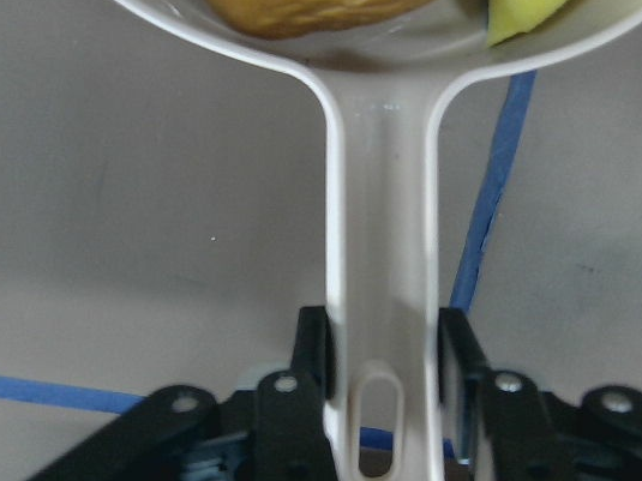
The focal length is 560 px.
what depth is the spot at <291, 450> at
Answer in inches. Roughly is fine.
Approximately 4 inches.

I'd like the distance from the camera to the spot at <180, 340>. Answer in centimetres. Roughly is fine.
The camera is 24 centimetres from the spot at <180, 340>.

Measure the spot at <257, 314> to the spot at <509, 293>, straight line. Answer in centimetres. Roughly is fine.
About 11 centimetres apart.

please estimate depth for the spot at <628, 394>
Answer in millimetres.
That's 104 millimetres.

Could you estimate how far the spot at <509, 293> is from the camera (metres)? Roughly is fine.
Around 0.25 metres.

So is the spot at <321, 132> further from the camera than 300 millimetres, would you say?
Nope.

